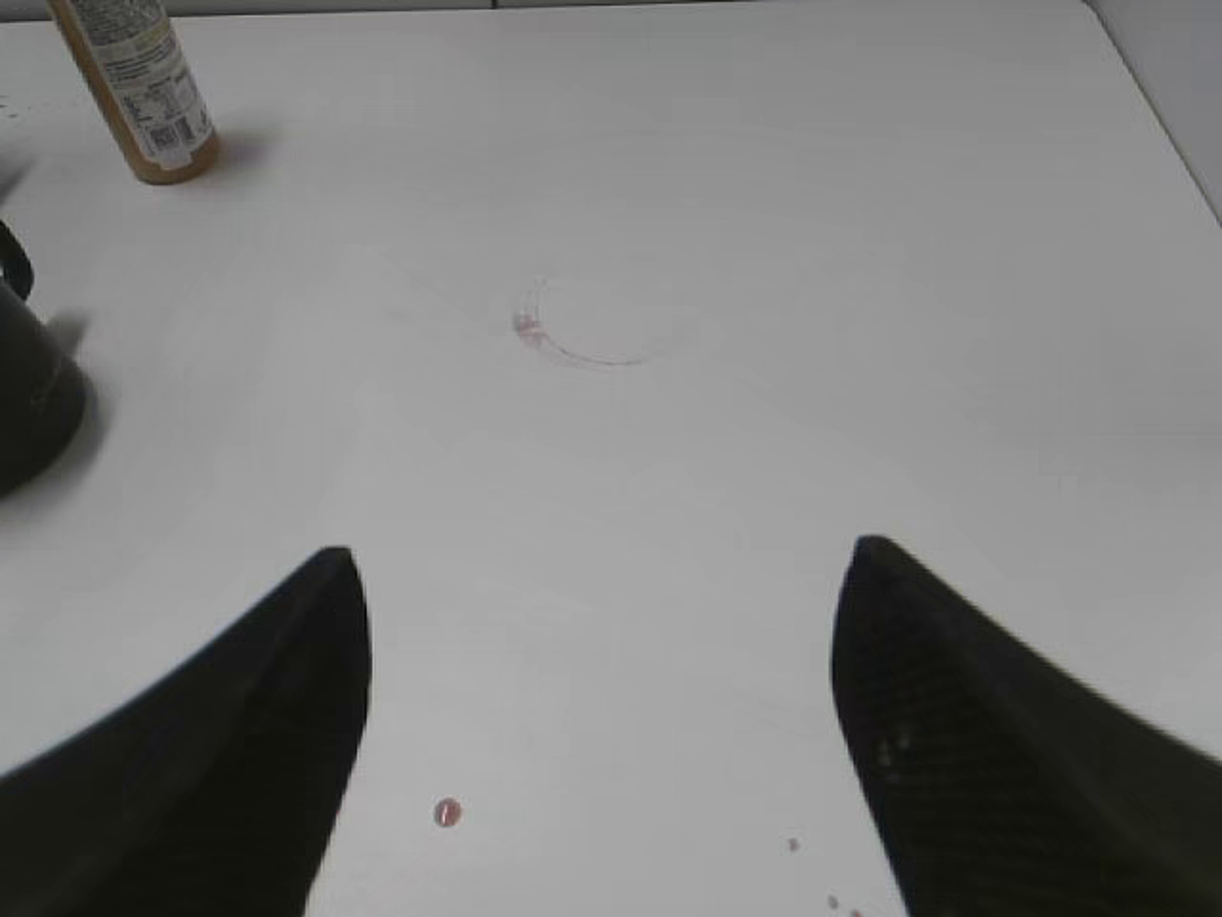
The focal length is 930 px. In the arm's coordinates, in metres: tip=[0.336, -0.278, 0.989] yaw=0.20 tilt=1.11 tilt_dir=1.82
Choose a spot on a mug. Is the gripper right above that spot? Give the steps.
Mug: at (29, 392)
Going straight down, the gripper lands: below the image
Error right in the image ≈ -0.242 m
Error up in the image ≈ 0.197 m
Image right, in the arm's axes = (cos(yaw), sin(yaw)) = (cos(0.20), sin(0.20)) = (0.980, 0.199)
Image up, in the arm's axes = (-sin(yaw), cos(yaw)) = (-0.199, 0.980)
Move = error right * image right + error up * image up = -0.242 * (0.980, 0.199) + 0.197 * (-0.199, 0.980) = (-0.276, 0.145) m
Goal = tip + move = (0.336, -0.278) + (-0.276, 0.145) = (0.060, -0.133) m
Distance to move = sqrt((-0.276)^2 + 0.145^2) = 0.312 m
Lined up (within 0.02 m)? 0.312 >= 0.02, so no
